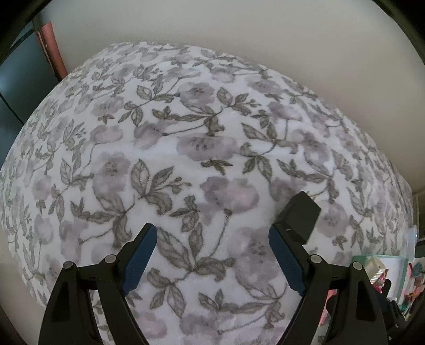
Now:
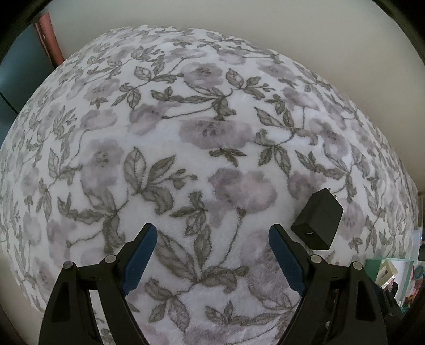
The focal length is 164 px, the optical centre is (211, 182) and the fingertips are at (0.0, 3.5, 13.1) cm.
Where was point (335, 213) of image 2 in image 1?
[312, 213]
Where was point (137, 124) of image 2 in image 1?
[141, 140]
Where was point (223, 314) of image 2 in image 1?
[214, 301]
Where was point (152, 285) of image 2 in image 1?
[154, 274]
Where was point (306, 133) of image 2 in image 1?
[287, 144]
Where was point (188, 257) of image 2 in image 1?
[184, 250]
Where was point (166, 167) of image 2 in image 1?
[166, 176]
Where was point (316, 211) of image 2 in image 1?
[292, 211]
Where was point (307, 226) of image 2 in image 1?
[285, 223]
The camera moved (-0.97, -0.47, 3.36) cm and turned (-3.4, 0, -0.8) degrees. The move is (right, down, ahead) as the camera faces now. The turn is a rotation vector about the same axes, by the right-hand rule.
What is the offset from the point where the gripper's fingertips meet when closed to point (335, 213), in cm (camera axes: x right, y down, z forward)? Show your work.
Same point in image 1: (312, 213)
Lens distortion: too large to triangulate
Depth ≈ 12.7 cm
Right of the camera ≈ 12.3 cm
Down from the camera ≈ 3.1 cm
Offset = (right, down, depth) − fingertips = (12.3, 3.1, 12.7) − (0.0, 3.5, 13.1) = (12.3, -0.4, -0.4) cm
If I closed now, would that point be between the fingertips? no
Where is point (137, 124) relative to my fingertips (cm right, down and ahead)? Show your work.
Same point in image 1: (141, 140)
Lens distortion: too large to triangulate
Depth ≈ 16.4 cm
Right of the camera ≈ -8.5 cm
Down from the camera ≈ -6.6 cm
Offset = (right, down, depth) − fingertips = (-8.5, -6.6, 16.4) − (0.0, 3.5, 13.1) = (-8.5, -10.1, 3.3) cm
If I closed now, would that point be between the fingertips? no
